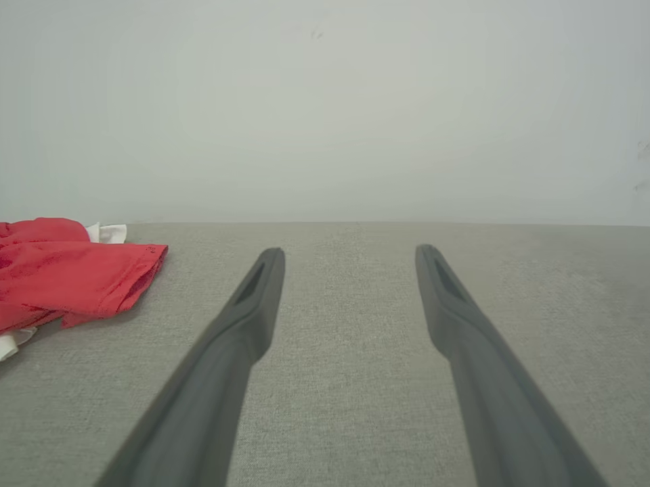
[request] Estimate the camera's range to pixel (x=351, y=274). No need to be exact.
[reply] 35 centimeters
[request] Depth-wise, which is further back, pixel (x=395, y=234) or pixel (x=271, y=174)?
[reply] Pixel (x=271, y=174)
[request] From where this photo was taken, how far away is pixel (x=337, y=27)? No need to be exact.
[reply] 52 centimeters
